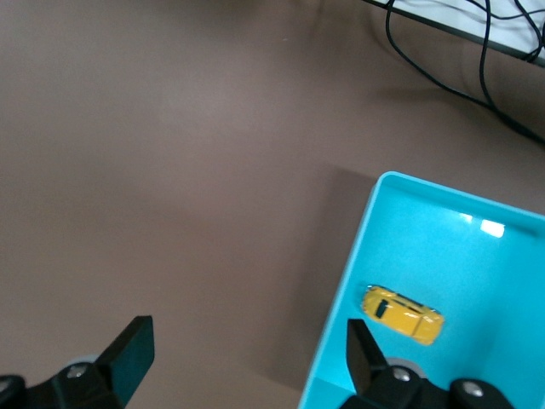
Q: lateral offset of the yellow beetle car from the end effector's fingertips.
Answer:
right 19.2 cm
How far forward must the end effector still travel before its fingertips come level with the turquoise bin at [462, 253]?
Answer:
27.3 cm
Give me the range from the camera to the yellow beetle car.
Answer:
42.7 cm
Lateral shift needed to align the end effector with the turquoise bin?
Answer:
right 26.7 cm
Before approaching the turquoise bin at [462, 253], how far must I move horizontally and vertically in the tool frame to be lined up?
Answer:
right 26.7 cm and down 3.7 cm
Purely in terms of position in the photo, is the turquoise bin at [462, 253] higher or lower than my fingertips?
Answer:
higher
